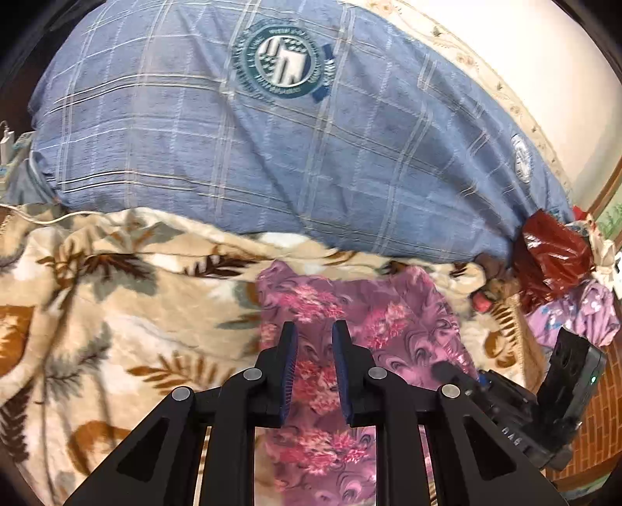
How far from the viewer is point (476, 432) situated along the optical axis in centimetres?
4.5

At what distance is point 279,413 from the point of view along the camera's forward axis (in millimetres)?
63

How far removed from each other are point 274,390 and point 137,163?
0.248 meters

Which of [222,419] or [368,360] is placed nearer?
[222,419]

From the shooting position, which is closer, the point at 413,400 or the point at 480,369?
the point at 413,400

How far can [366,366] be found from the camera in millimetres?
83

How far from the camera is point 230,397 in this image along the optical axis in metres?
0.063

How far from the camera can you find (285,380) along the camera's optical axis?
0.076 meters

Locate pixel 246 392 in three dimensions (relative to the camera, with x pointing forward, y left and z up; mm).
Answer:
(65, 20, -40)

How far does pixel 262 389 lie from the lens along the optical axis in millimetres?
70

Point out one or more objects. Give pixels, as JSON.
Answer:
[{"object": "beige leaf-print blanket", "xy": [117, 311]}, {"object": "round green-white crest", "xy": [283, 64]}]

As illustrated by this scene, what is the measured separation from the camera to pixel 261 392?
2.71 inches

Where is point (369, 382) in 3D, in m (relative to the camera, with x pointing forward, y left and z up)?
(0.071, -0.020, -0.040)

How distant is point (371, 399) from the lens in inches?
2.65

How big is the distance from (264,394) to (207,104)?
234 millimetres

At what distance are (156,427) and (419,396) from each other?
0.277 feet

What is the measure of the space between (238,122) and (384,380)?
231 mm

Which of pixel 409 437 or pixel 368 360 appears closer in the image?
pixel 409 437
